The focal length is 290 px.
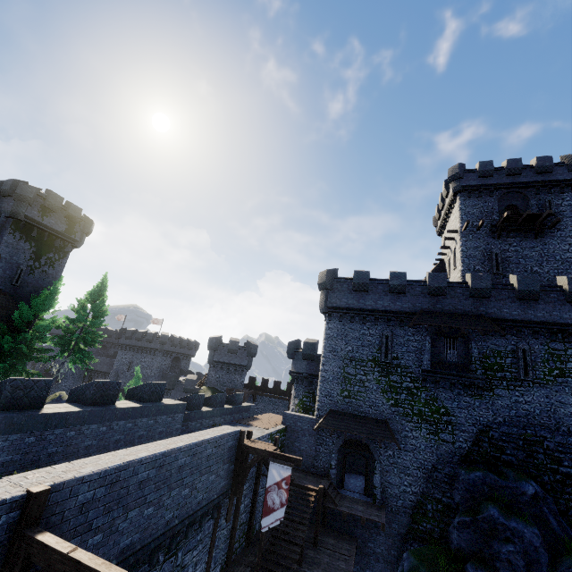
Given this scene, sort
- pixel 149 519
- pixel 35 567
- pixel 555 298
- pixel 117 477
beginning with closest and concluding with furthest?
pixel 35 567, pixel 117 477, pixel 149 519, pixel 555 298

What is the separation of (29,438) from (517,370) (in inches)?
1069

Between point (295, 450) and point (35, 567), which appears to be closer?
point (35, 567)

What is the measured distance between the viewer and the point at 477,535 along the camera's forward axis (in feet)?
51.9

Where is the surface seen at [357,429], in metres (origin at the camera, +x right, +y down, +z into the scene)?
(5.38, 10.87, 21.67)

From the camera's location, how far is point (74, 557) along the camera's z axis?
16.8ft

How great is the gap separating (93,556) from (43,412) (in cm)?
618

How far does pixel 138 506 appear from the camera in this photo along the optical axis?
8.62m

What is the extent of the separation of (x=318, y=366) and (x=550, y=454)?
17418 mm

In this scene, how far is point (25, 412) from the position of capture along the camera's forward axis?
29.8 feet

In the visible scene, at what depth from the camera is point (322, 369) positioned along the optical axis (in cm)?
2456

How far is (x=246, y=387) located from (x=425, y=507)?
27.6 metres

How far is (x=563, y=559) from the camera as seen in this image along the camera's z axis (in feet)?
48.2

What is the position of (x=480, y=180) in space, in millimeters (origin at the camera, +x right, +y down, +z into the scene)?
(20975, -11331, 30859)

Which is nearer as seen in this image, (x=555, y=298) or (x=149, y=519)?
(x=149, y=519)

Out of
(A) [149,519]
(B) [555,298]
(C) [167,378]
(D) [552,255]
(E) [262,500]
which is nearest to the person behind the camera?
(A) [149,519]

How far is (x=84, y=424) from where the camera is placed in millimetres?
10648

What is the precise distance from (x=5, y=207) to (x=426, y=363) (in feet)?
137

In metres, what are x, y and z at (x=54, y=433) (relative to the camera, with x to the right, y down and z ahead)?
(-7.83, 4.98, 9.69)

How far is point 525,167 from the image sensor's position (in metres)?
29.8

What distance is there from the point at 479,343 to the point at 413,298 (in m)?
5.64

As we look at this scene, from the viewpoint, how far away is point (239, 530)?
16.2 m

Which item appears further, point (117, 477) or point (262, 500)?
point (262, 500)
